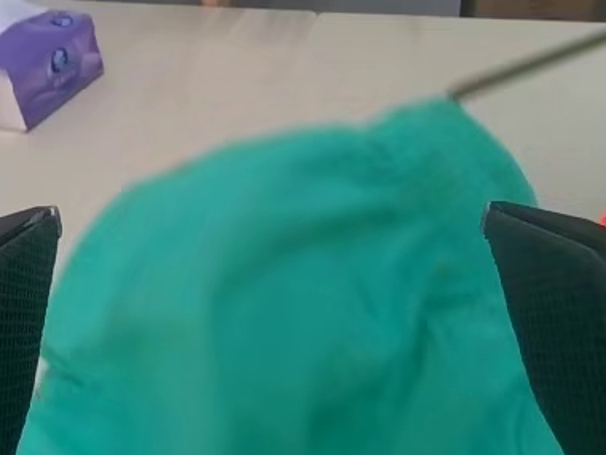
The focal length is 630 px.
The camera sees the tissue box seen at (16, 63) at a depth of 50.2 cm.
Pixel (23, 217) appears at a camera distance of 9.0 cm.
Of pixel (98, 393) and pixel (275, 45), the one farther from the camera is pixel (275, 45).
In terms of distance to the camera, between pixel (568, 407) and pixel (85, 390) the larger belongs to pixel (85, 390).
